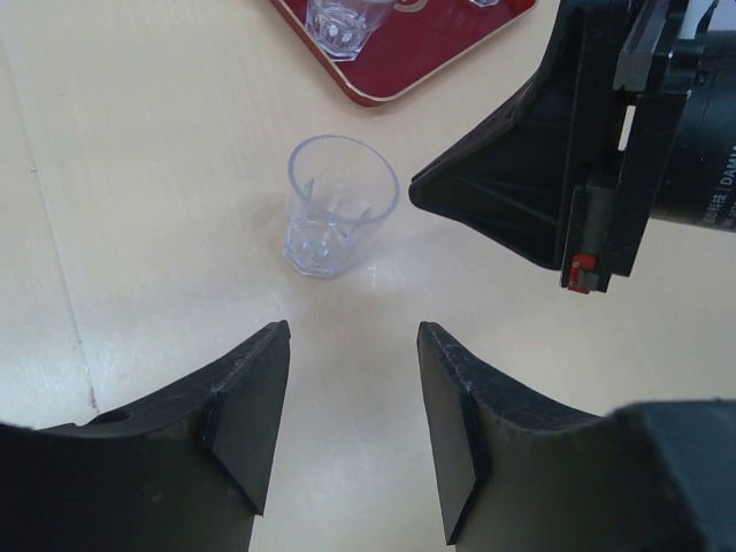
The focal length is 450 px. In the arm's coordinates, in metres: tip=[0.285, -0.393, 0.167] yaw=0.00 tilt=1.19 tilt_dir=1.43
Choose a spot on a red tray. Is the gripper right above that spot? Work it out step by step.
Red tray: pixel (428, 33)
Spot straight below the gripper: (281, 369)
Offset right in the image ≈ 0.107 m
Offset up in the image ≈ 0.280 m
Image right, in the arm's axes = (cos(yaw), sin(yaw)) = (cos(0.00), sin(0.00)) = (1.000, 0.000)
Image up, in the arm's axes = (-sin(yaw), cos(yaw)) = (0.000, 1.000)
Move = offset right × image right + offset up × image up = 0.107 × (1.000, 0.000) + 0.280 × (0.000, 1.000) = (0.107, 0.280) m
New position = tip + move = (0.285, -0.393) + (0.107, 0.280) = (0.392, -0.113) m
Length of the move = √(0.107² + 0.280²) = 0.300 m
Lined up (within 0.02 m)? 0.300 ≥ 0.02, so no
